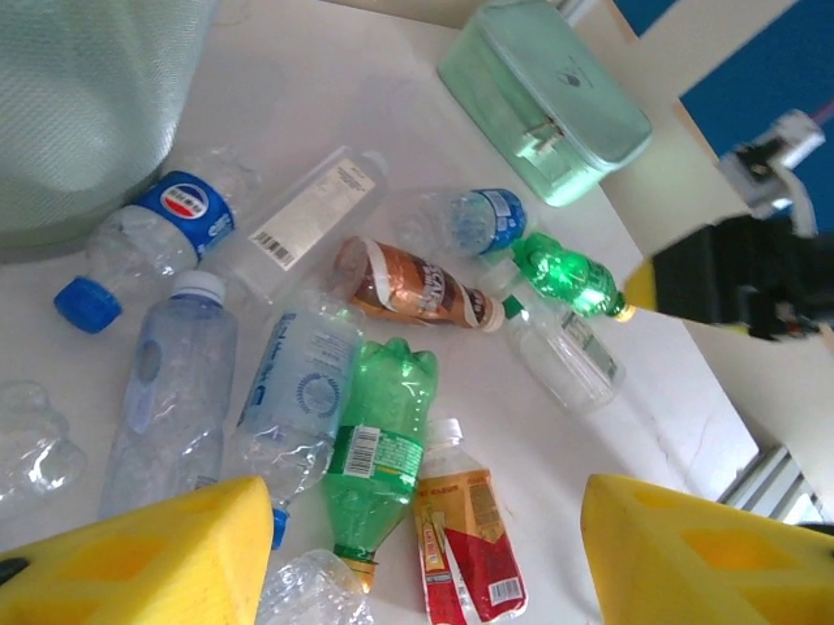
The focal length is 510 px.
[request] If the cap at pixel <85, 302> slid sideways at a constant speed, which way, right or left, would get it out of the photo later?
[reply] right
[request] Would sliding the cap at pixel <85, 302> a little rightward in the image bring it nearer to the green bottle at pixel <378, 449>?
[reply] yes
